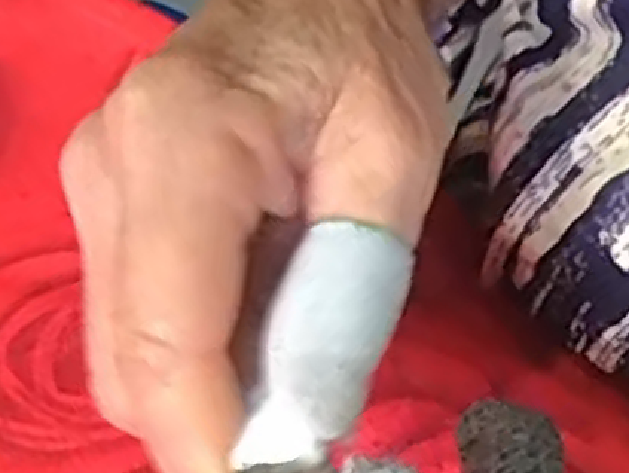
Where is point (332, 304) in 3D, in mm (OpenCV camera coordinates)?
(3, 12, 181)

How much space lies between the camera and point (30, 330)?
26.3 cm

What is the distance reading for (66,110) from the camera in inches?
12.48

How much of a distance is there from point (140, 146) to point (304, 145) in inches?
1.32

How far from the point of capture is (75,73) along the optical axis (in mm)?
328

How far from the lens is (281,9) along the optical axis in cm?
20.0

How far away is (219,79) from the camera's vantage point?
183 mm

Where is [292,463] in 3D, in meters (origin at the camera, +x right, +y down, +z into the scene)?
(-0.004, 0.039, 0.179)

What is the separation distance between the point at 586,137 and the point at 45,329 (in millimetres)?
139

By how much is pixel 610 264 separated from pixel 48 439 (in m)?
0.135

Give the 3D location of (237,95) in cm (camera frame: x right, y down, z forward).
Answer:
(-1.3, -2.4, 18.4)

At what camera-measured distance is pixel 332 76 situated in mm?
195

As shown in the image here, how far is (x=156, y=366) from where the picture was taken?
0.177 m

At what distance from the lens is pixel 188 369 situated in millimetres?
177

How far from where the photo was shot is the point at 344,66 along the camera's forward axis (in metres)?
0.195
